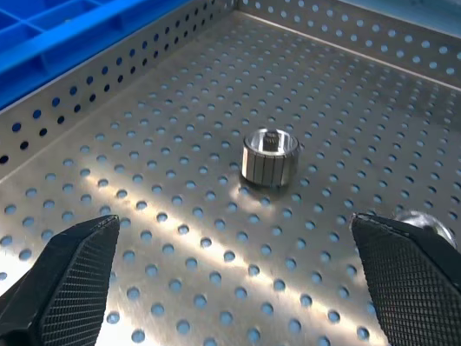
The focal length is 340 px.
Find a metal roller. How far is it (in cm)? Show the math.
Position in the image: (271, 149)
Opposite edges: (268, 186), (273, 129)
Apparent size = √((273 - 268)² + (186 - 129)²) = 57 px
Real size ≈ 3.9 cm
Distance = focal length × real size / apparent size = 340 × 3.9 / 57 = 23.3 cm
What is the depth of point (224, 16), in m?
0.403
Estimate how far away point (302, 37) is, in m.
0.390
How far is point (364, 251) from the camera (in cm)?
9.6
